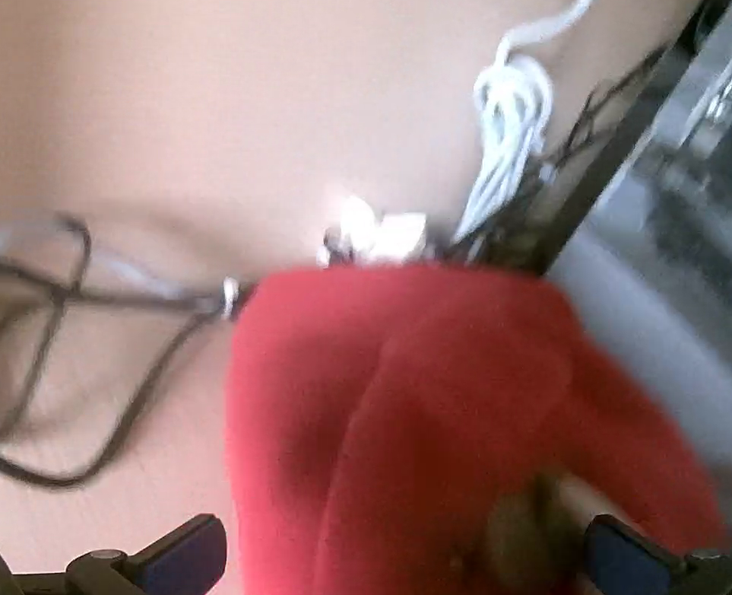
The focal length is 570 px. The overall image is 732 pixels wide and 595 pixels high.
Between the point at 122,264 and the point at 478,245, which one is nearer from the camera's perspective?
the point at 122,264

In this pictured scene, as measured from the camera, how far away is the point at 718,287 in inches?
11.31

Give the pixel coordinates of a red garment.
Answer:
[440, 427]

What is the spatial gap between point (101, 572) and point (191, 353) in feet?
0.641

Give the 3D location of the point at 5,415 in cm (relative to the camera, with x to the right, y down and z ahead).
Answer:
(-15.1, 4.2, 19.4)

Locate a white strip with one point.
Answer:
[589, 501]

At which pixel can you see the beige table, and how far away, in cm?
(98,70), 18.6 cm

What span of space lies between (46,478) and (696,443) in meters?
0.352

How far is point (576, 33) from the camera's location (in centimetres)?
31.5

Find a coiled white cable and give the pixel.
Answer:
(512, 108)

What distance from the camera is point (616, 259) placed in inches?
12.98

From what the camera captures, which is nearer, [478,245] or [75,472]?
[75,472]

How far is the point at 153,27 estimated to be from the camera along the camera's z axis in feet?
0.617

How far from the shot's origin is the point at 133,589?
0.250 ft

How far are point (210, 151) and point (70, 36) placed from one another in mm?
89

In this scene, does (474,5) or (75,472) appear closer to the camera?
(75,472)

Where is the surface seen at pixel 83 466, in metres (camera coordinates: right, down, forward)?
(-0.115, 0.063, 0.198)

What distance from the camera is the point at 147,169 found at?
0.230 metres

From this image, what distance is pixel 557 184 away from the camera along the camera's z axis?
356 mm

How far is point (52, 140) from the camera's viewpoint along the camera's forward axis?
19.2 cm

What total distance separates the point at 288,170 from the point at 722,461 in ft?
1.003
